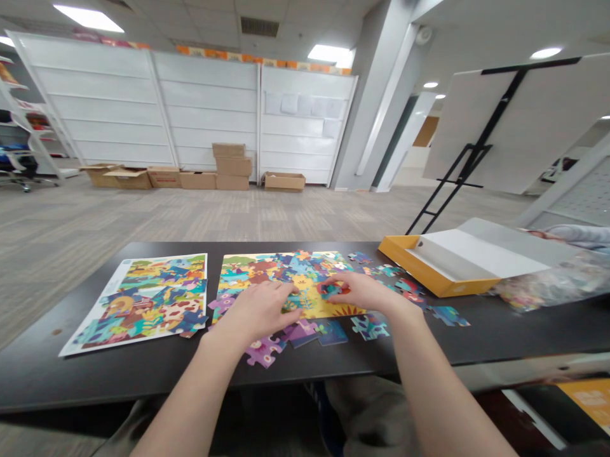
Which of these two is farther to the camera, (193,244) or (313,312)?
(193,244)

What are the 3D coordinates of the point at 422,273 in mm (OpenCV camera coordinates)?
(265, 136, 478)

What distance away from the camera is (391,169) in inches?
128.28

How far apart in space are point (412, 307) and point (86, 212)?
106.05 inches

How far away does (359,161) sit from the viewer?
2.934 metres

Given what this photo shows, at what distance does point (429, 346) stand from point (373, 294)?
0.094m

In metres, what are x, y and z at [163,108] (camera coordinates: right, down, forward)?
(-1.548, -1.733, 2.024)

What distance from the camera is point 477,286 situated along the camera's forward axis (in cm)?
44.5

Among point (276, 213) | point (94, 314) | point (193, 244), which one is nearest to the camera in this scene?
point (94, 314)

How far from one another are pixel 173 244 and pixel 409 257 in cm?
155.1

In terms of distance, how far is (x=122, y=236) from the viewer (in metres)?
1.376

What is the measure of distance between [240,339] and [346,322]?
19.8 centimetres

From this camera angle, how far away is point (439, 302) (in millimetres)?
435

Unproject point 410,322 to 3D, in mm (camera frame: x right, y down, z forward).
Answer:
(137, 163, 272)

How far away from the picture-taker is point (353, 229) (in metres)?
1.990

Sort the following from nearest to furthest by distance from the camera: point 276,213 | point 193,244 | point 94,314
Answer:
point 94,314 → point 193,244 → point 276,213

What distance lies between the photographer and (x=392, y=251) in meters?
0.554

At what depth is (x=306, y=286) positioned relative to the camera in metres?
0.415

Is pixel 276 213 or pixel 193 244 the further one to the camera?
pixel 276 213

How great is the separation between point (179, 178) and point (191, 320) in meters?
2.892

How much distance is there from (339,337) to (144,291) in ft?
1.205

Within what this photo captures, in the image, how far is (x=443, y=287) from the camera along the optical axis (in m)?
0.428
